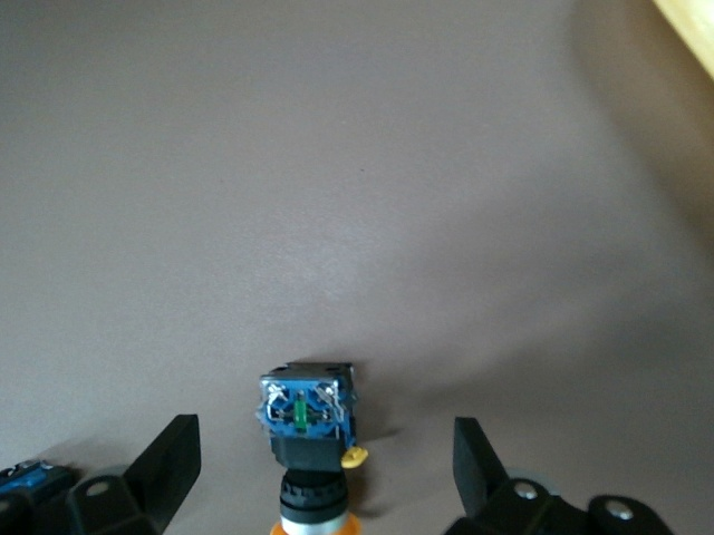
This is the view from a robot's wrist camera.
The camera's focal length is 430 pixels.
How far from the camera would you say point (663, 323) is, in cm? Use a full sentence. From the lens, point (663, 323) is about 17.1 cm away.
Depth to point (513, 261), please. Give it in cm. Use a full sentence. The z-distance from the camera to point (513, 261) is 18.3 cm.
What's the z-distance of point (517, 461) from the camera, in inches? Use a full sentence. Seen from the camera, point (517, 461) lies at a depth of 7.3 in.
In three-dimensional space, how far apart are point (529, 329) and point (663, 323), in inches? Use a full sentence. The vector from point (529, 329) to point (663, 323) has a length of 2.0 in.
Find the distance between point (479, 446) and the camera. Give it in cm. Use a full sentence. The depth of point (479, 446) is 12.6 cm.
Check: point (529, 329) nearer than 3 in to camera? Nope.
